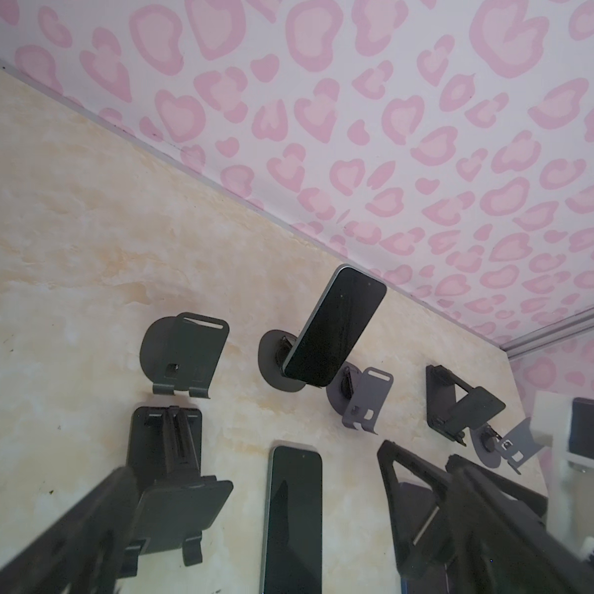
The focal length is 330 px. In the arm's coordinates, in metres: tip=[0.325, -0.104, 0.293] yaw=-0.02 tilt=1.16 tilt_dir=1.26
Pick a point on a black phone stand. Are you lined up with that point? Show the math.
Black phone stand: pixel (183, 341)
Spot straight below the gripper: (111, 528)
Offset right in the picture ≈ 0.016 m
Offset up in the picture ≈ 0.145 m
Picture right, in the arm's axes = (cos(yaw), sin(yaw)) = (cos(-0.02), sin(-0.02)) = (1.000, -0.020)
Picture up, in the arm's axes = (-sin(yaw), cos(yaw)) = (0.020, 1.000)
Move = offset right × picture right + offset up × picture up = 0.016 × (1.000, -0.020) + 0.145 × (0.020, 1.000) = (0.019, 0.145) m
Target = tip + move = (0.325, -0.104) + (0.019, 0.145) = (0.344, 0.041) m
Distance to move = √(0.019² + 0.145²) = 0.146 m
Lined up (within 0.02 m)? 0.146 ≥ 0.02, so no
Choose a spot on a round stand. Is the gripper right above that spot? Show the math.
Round stand: pixel (270, 368)
Spot straight below the gripper: (111, 528)
Offset right in the picture ≈ 0.148 m
Offset up in the picture ≈ 0.170 m
Picture right, in the arm's axes = (cos(yaw), sin(yaw)) = (cos(-0.02), sin(-0.02)) = (1.000, -0.020)
Picture up, in the arm's axes = (-sin(yaw), cos(yaw)) = (0.020, 1.000)
Move = offset right × picture right + offset up × picture up = 0.148 × (1.000, -0.020) + 0.170 × (0.020, 1.000) = (0.151, 0.167) m
Target = tip + move = (0.325, -0.104) + (0.151, 0.167) = (0.476, 0.063) m
Distance to move = √(0.151² + 0.167²) = 0.225 m
Lined up (within 0.02 m)? 0.225 ≥ 0.02, so no
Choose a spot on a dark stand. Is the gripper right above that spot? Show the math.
Dark stand: pixel (355, 390)
Spot straight below the gripper: (111, 528)
Offset right in the picture ≈ 0.256 m
Offset up in the picture ≈ 0.146 m
Picture right, in the arm's axes = (cos(yaw), sin(yaw)) = (cos(-0.02), sin(-0.02)) = (1.000, -0.020)
Picture up, in the arm's axes = (-sin(yaw), cos(yaw)) = (0.020, 1.000)
Move = offset right × picture right + offset up × picture up = 0.256 × (1.000, -0.020) + 0.146 × (0.020, 1.000) = (0.259, 0.141) m
Target = tip + move = (0.325, -0.104) + (0.259, 0.141) = (0.584, 0.037) m
Distance to move = √(0.259² + 0.141²) = 0.295 m
Lined up (within 0.02 m)? 0.295 ≥ 0.02, so no
